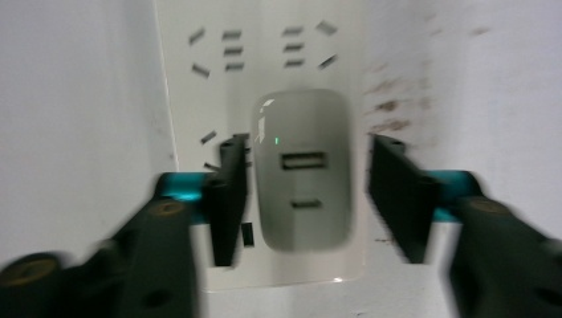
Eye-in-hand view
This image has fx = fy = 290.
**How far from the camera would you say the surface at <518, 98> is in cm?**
roughly 15.7 centimetres

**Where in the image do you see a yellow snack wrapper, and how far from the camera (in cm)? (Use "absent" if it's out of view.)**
absent

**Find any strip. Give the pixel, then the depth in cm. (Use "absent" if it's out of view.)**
<293, 48>, 12.0 centimetres

